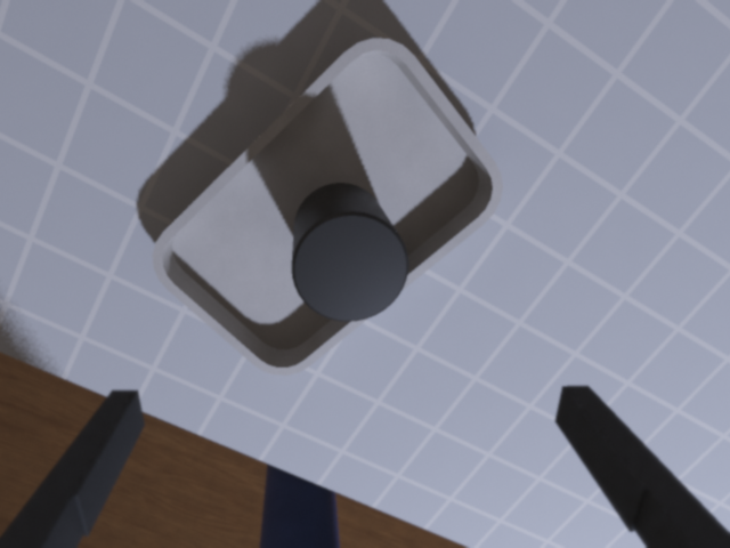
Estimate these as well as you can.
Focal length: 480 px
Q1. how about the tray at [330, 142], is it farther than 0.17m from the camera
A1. Yes

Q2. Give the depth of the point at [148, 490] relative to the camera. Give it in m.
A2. 1.438

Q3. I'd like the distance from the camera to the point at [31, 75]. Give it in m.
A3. 0.216

